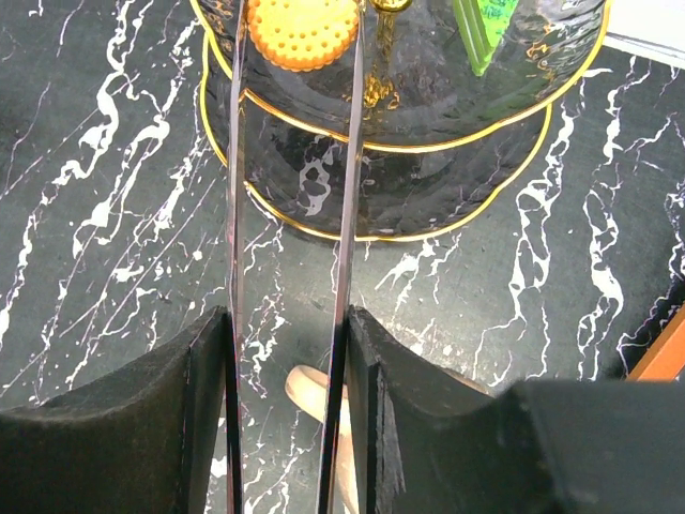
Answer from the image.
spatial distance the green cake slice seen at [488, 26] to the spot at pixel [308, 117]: 0.093 metres.
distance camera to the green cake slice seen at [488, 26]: 0.212 metres.
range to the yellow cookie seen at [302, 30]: 0.186 metres.
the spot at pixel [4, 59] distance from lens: 0.346 metres.
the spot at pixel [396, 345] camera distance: 0.108 metres.
